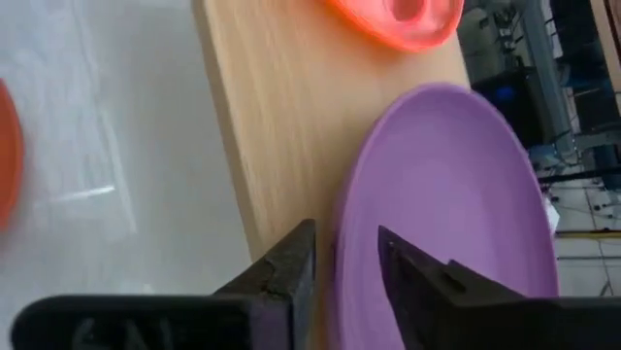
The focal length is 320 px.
At what distance from the camera does pixel (249, 308) appear?
[1] 0.8 inches
[2] 2.8 inches
[3] 1.5 inches
[4] 5.3 inches
3
Range to pixel (56, 106)?
[1] 16.3 inches
[2] 3.8 inches
[3] 7.8 inches
3
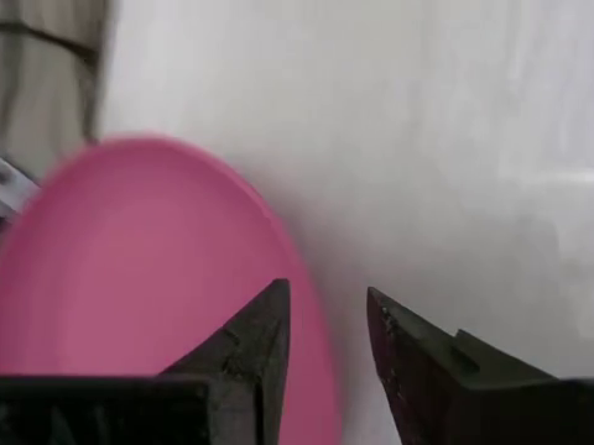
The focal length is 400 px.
At what distance from the camera does pixel (155, 293) appear?
[1] 11.4 inches
[2] 7.2 inches
2
Range to pixel (258, 98)?
[1] 7.0 inches
[2] 14.7 inches
[3] 30.9 inches
[4] 3.3 inches
1
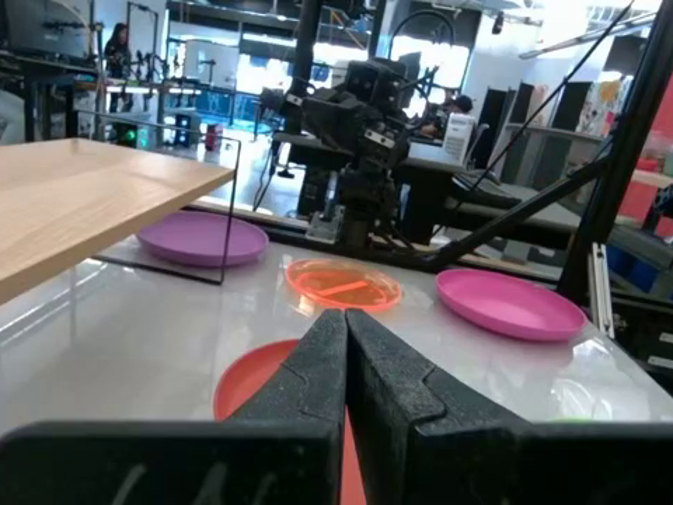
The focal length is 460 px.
At what distance from the camera does pixel (553, 121) appear?
[1] 196.0 inches
[2] 50.6 inches
[3] 385.7 inches
[4] 99.6 inches
4
Range to pixel (272, 338)?
[1] 8.5 inches
[2] 18.6 inches
2
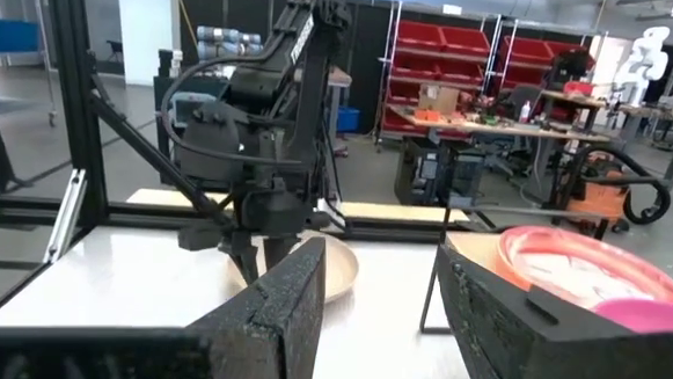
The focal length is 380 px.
At what distance from the camera does pixel (542, 129) appear?
[1] 118.0 inches
[2] 197.7 inches
[3] 70.4 inches
1
Range to pixel (419, 42)?
[1] 145.9 inches
[2] 69.0 inches
[3] 32.6 inches
1
